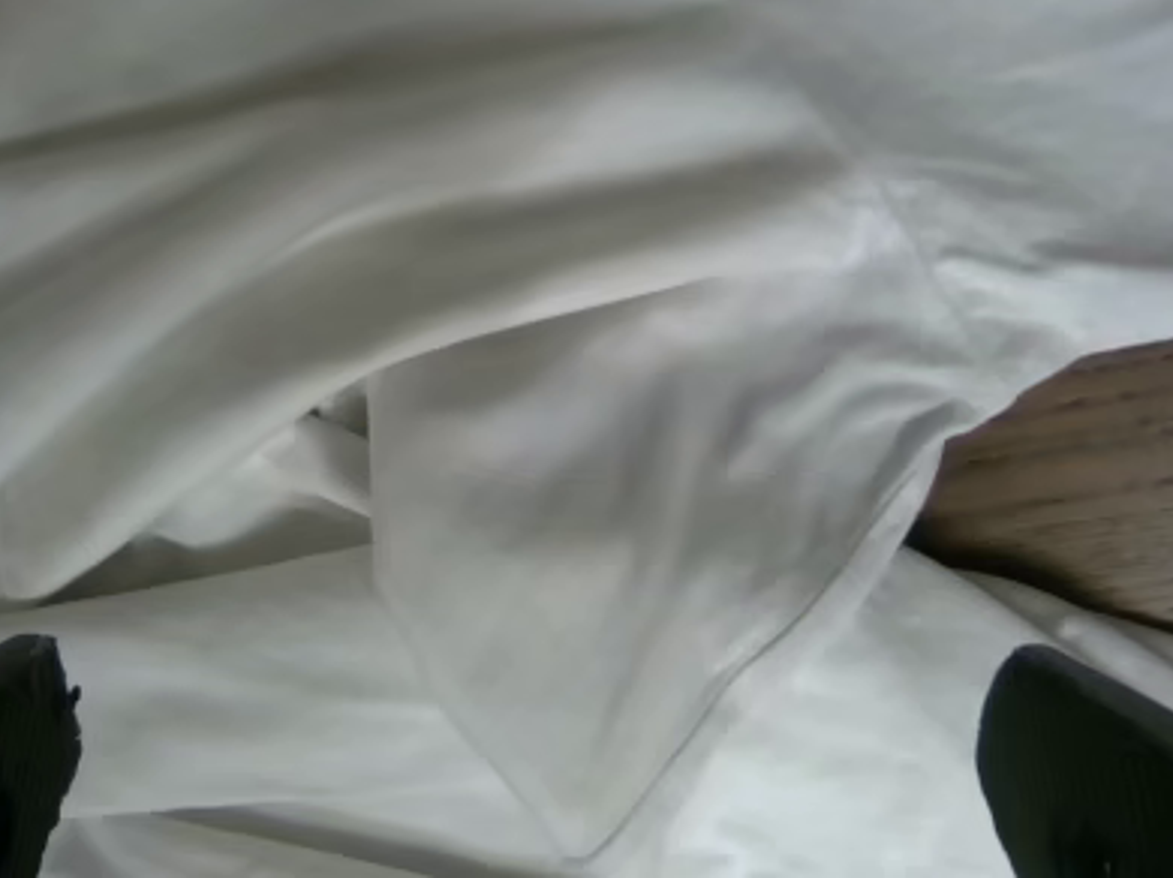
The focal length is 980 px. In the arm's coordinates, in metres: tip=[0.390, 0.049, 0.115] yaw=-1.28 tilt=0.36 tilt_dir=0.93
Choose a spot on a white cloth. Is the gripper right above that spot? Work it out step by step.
White cloth: at (672, 124)
Spot straight below the gripper: (650, 416)
Gap right in the image ~ 0.003 m
Gap up in the image ~ 0.062 m
Image right, in the arm's axes = (cos(yaw), sin(yaw)) = (cos(-1.28), sin(-1.28)) = (0.287, -0.958)
Image up, in the arm's axes = (-sin(yaw), cos(yaw)) = (0.958, 0.287)
Move = gap right * image right + gap up * image up = 0.003 * (0.287, -0.958) + 0.062 * (0.958, 0.287) = (0.060, 0.015) m
Target = tip + move = (0.390, 0.049) + (0.060, 0.015) = (0.450, 0.064) m
Distance to move = sqrt(0.060**2 + 0.015**2) = 0.062 m
Lined up (within 0.02 m)? 0.062 >= 0.02, so no
